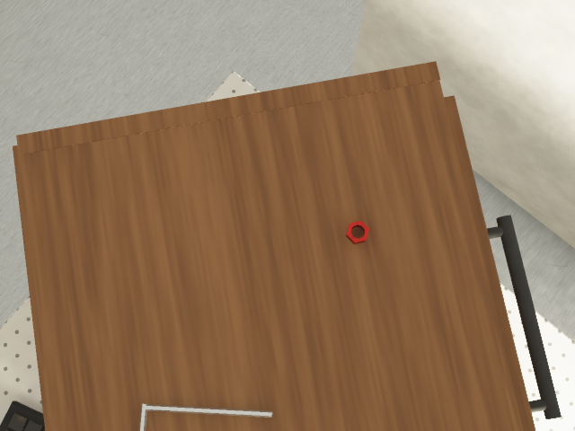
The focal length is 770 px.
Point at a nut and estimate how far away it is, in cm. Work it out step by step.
Position in the image: (362, 227)
Endpoints: (354, 244), (360, 221)
Size in pixels = √((360 − 354)² + (244 − 221)²) = 24 px
Real size ≈ 1.5 cm
Distance from the camera = focal length × real size ÷ size in pixels = 770 × 1.5 ÷ 24 = 48.1 cm
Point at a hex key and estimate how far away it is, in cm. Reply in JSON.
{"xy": [198, 410], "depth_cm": 46.3}
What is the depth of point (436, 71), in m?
0.51
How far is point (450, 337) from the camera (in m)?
0.47
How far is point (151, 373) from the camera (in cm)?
47.2
